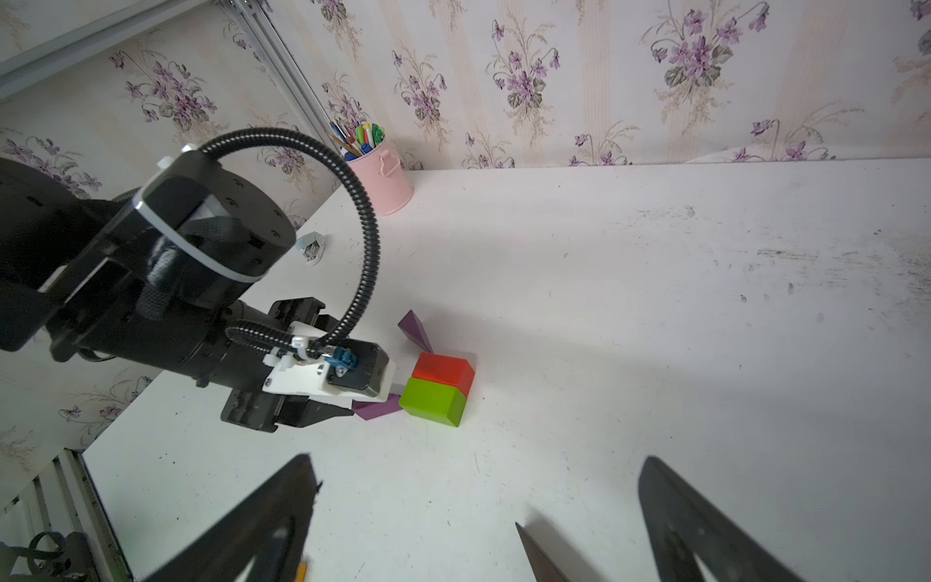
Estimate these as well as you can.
Estimate the distance between the camera and the green brick. [centimeters] Number only.
Answer: 33.1
How far to the side of the end effector does the green brick lie? [centimeters] Number only. Use signs: + is right.
Answer: -3.9
